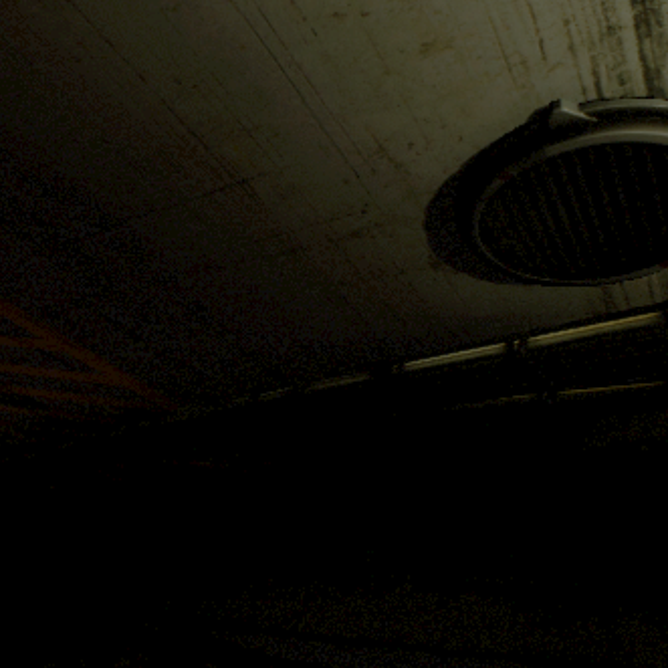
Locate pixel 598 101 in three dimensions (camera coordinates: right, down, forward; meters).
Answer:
(0.71, -0.65, 1.85)

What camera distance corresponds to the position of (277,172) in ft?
7.17

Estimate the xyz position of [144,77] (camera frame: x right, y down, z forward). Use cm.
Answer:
(-58, -78, 185)

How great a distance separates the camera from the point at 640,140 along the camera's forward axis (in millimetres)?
1857

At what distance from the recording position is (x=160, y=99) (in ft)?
6.32

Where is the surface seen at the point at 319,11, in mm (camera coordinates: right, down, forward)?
(-46, -840, 1638)

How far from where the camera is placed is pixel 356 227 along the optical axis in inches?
95.5

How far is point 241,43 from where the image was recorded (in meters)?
1.73

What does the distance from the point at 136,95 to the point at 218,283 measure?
42.1 inches

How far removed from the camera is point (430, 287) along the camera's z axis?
2751mm

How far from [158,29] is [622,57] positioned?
1.23m

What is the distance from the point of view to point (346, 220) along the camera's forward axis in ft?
7.87

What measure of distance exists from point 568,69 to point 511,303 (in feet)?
3.92

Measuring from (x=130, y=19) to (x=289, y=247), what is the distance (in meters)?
1.09

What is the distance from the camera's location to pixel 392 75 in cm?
181

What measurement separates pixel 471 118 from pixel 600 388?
75.0 inches

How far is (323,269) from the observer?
106 inches
